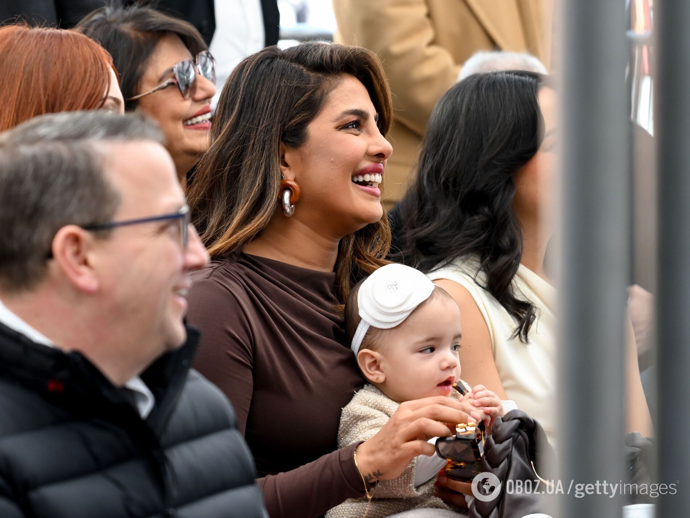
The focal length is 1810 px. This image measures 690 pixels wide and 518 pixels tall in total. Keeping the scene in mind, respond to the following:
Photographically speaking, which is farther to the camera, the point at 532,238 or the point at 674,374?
the point at 532,238

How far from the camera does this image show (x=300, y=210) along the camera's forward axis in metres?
5.46

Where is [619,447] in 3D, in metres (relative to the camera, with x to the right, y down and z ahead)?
(0.18, 0.13, 1.21)

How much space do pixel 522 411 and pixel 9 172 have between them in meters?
2.26

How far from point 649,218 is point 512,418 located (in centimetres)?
332

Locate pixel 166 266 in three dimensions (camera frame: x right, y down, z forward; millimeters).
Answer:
(-287, 12, 2913)

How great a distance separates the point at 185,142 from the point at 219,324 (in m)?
2.99

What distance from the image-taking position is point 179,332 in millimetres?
2984

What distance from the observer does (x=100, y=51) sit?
528cm

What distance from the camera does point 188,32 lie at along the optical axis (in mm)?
7811

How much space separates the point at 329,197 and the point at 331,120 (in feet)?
0.80

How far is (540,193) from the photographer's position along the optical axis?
636cm

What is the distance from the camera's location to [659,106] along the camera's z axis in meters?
1.20

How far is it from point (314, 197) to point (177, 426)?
2239 mm

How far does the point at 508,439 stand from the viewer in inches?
174

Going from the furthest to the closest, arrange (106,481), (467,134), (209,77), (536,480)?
(209,77)
(467,134)
(536,480)
(106,481)

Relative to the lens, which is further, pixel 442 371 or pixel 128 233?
pixel 442 371

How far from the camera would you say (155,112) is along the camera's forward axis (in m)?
7.53

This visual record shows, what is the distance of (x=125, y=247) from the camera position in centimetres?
284

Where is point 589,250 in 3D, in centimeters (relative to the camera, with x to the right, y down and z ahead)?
(16, -1, 117)

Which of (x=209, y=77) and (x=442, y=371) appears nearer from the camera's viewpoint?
(x=442, y=371)

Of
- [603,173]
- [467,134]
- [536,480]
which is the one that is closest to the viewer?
[603,173]

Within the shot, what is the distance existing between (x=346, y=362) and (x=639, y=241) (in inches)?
158
